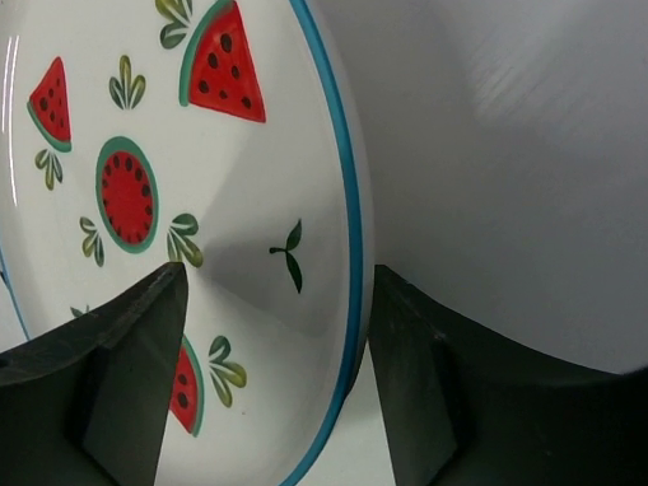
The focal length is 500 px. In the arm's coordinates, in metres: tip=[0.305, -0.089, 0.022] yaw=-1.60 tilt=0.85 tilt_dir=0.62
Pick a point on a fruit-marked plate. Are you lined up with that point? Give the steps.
Fruit-marked plate: pixel (154, 113)
Where the gripper would land, going straight down: (273, 274)
Gap right in the image ≈ -0.044 m
Gap up in the image ≈ 0.047 m
Image right, in the arm's axes = (cos(yaw), sin(yaw)) = (cos(-1.60), sin(-1.60)) = (-0.029, -1.000)
Image up, in the arm's axes = (-sin(yaw), cos(yaw)) = (1.000, -0.029)
Move = gap right × image right + gap up × image up = -0.044 × (-0.029, -1.000) + 0.047 × (1.000, -0.029) = (0.048, 0.043) m
New position = tip + move = (0.305, -0.089) + (0.048, 0.043) = (0.353, -0.046) m
Length of the move = √(0.048² + 0.043²) = 0.064 m
Lined up (within 0.02 m)? 0.064 ≥ 0.02, so no
